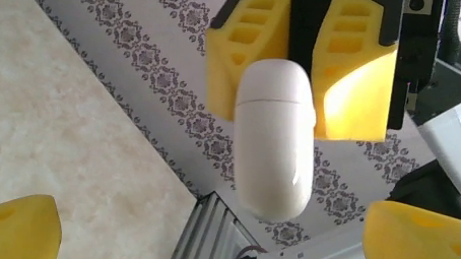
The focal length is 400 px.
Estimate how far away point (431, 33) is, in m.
0.183
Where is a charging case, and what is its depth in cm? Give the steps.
Position in the image: (276, 141)
Edge pixels: (274, 59), (274, 222)
Size in pixels = 222 − 59 = 163 px
True size ≈ 4.3 cm
Depth = focal length × true size ÷ size in pixels = 400 × 4.3 ÷ 163 = 10.6 cm
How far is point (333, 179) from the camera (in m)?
0.794
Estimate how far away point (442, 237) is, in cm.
7.2
